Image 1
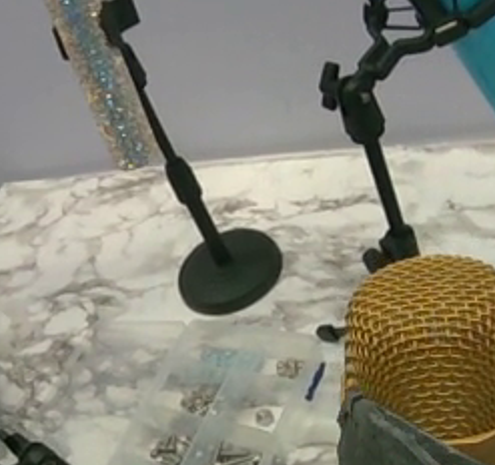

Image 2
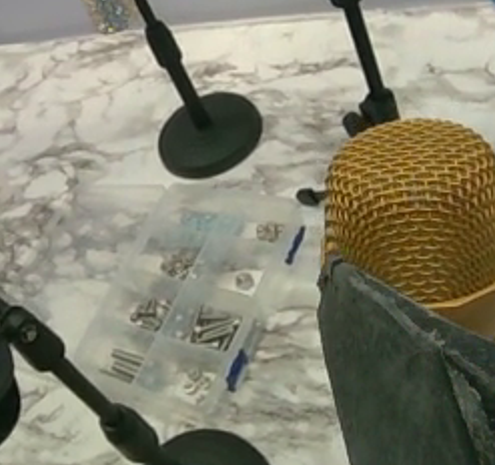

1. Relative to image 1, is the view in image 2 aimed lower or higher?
lower
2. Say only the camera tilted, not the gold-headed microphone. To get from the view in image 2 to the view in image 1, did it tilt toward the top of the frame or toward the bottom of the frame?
toward the top of the frame
